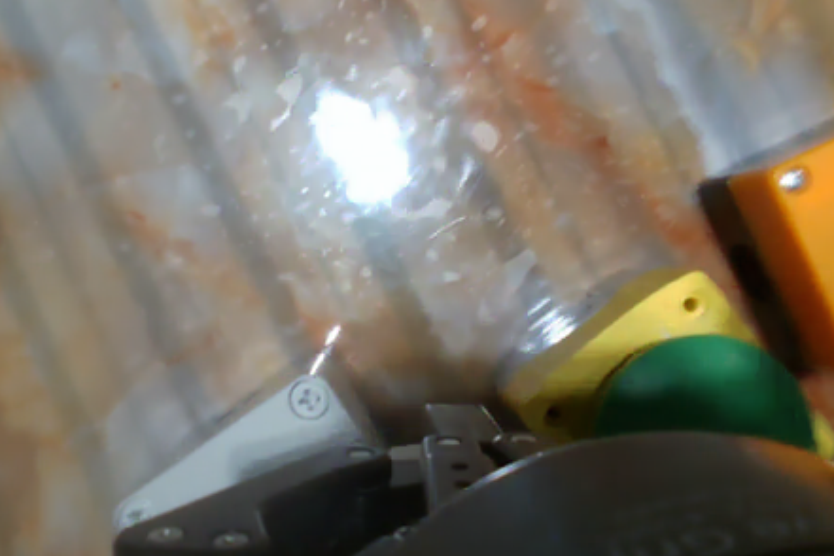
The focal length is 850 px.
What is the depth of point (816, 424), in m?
0.242
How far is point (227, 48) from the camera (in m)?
0.337
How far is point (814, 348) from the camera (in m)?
0.283
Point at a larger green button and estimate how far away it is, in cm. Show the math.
Location: (702, 384)
Endpoints: (606, 382), (803, 394)
Size in the image = sqrt((803 - 606)^2 + (394 - 382)^2) = 197 px
Actual size: about 5.3 cm
Depth = focal length * actual size / size in the image = 850 * 5.3 / 197 = 22.9 cm
